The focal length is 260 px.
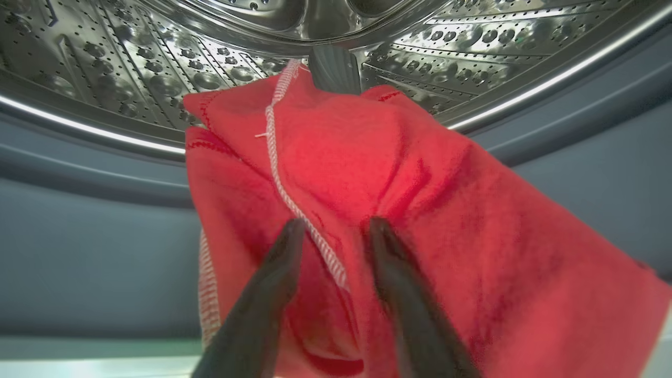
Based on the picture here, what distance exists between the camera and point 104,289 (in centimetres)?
9.6

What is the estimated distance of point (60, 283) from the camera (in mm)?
89

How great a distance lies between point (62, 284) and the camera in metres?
0.09

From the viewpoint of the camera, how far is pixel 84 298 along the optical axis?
91mm
